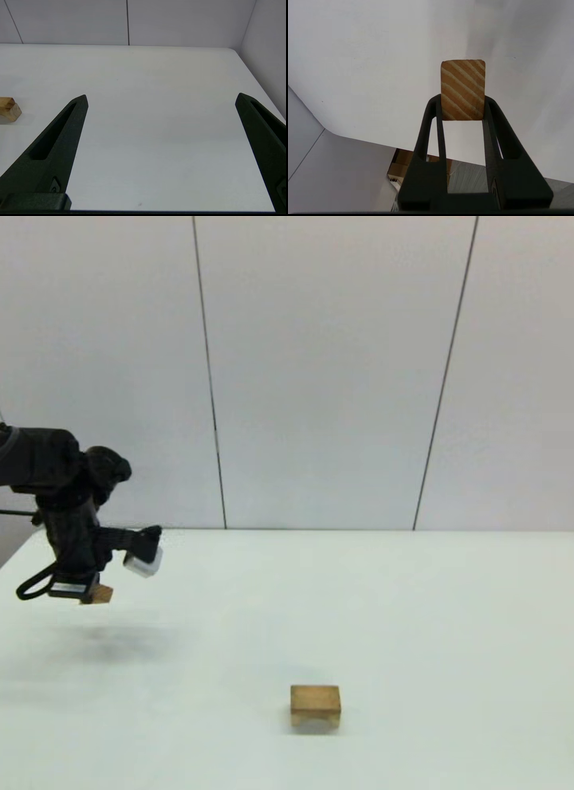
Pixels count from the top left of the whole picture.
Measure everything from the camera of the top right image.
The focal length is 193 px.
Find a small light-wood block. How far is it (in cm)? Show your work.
Position in the image: (462, 89)
Opposite edges: (463, 59), (463, 120)
Span in the image = 120 - 59 = 61 px
Real span ≈ 3.5 cm
Distance from the camera = focal length * real span / span in the image = 193 * 3.5 / 61 = 11.1 cm
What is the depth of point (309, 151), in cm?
35.8
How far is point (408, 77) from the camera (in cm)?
23.2
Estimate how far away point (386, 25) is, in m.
0.18
